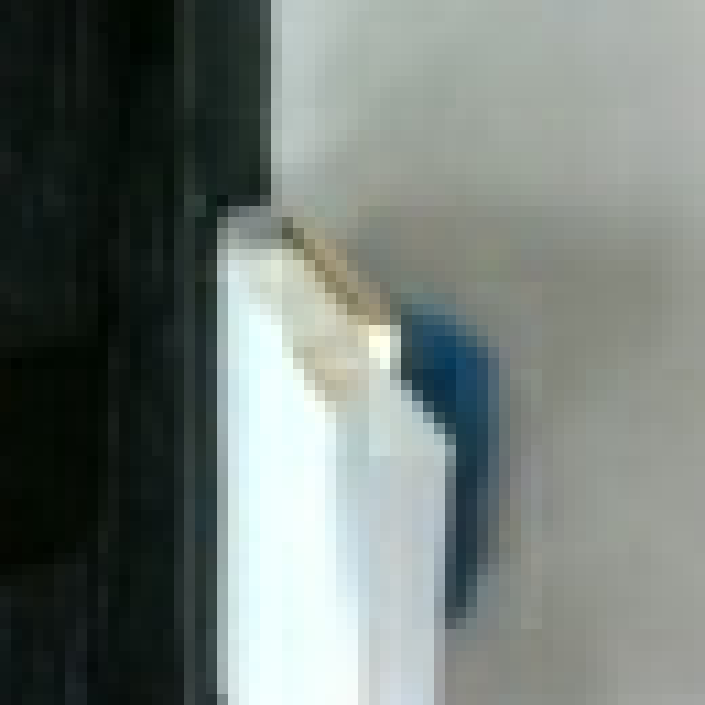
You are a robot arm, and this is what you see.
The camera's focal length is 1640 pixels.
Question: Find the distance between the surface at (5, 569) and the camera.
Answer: Roughly 18.7 cm.

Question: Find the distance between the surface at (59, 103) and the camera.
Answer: Roughly 16.1 cm.

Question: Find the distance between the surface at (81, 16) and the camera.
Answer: Roughly 15.8 cm.

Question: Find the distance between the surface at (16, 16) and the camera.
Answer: Roughly 15.5 cm.

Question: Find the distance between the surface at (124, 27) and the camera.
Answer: Roughly 16.0 cm.

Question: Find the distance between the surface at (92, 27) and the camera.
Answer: Roughly 15.9 cm.

